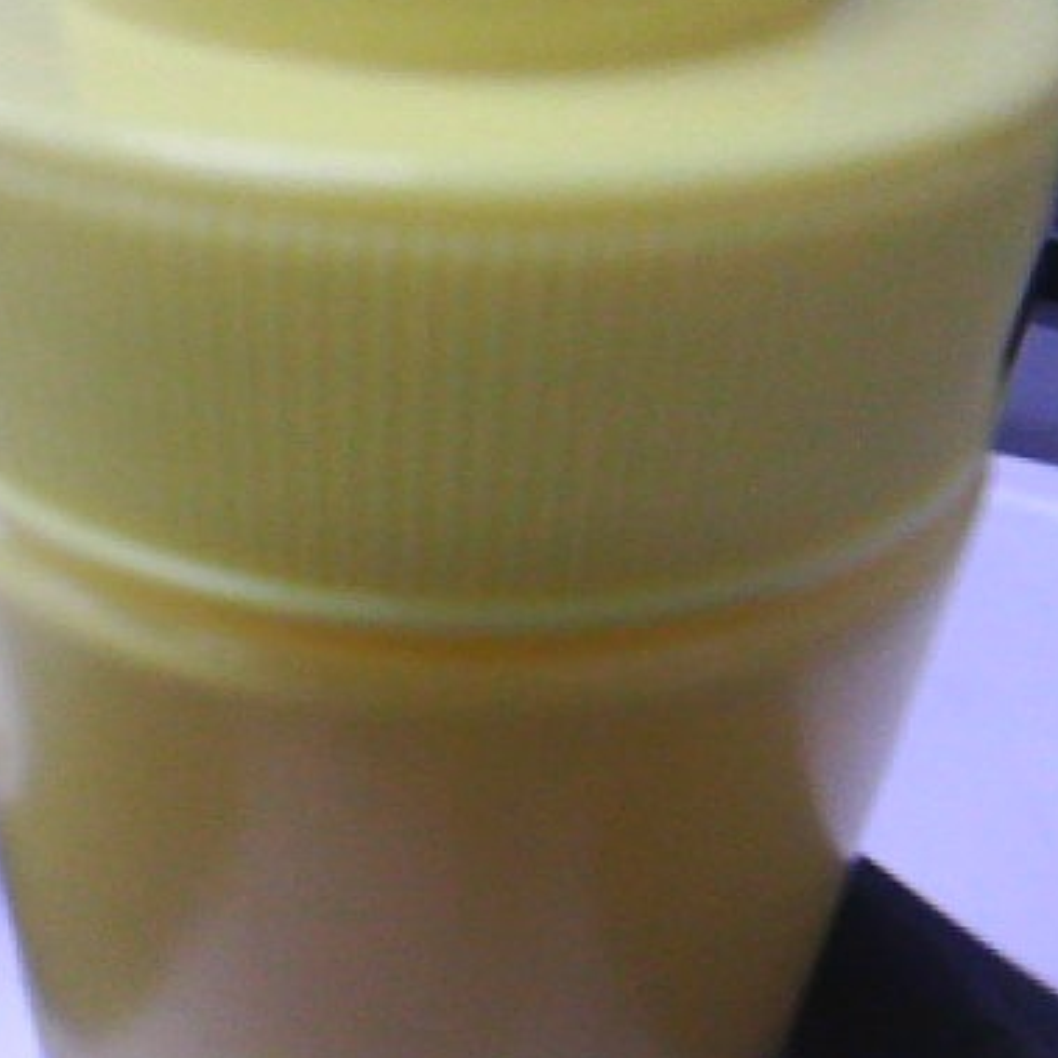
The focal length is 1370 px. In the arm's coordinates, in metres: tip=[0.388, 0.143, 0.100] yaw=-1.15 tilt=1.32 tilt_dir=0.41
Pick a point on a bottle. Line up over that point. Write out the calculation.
Bottle: pixel (448, 353)
Going straight down, the gripper lands at: (384, 951)
Error right in the image ≈ 0.003 m
Error up in the image ≈ -0.015 m, after correcting for the viewing angle (in raw pixels, the point is above the landing spot)
Image right, in the arm's axes = (cos(yaw), sin(yaw)) = (cos(-1.15), sin(-1.15)) = (0.408, -0.913)
Image up, in the arm's axes = (-sin(yaw), cos(yaw)) = (0.913, 0.408)
Move = error right × image right + error up × image up = 0.003 × (0.408, -0.913) + (-0.015) × (0.913, 0.408) = (-0.012, -0.009) m
New position = tip + move = (0.388, 0.143) + (-0.012, -0.009) = (0.376, 0.134) m
Distance to move = √((-0.012)² + (-0.009)²) = 0.015 m
Lined up before moving (within 0.02 m)? 0.015 < 0.02, so yes
